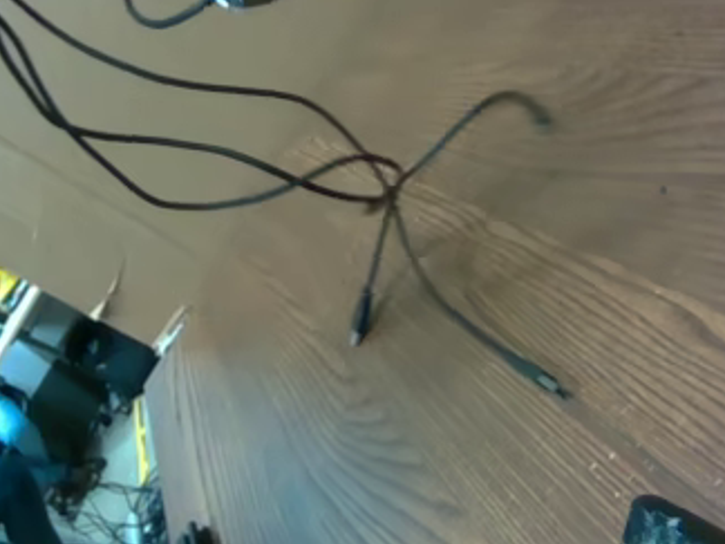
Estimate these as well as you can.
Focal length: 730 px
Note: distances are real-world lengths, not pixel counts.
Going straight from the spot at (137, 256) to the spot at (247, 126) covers 236 millimetres.
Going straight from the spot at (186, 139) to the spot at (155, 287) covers 213 millimetres.
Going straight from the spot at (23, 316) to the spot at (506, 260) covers 3487 millimetres.
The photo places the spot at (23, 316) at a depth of 3486 millimetres.
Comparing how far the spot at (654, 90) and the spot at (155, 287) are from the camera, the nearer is the spot at (654, 90).
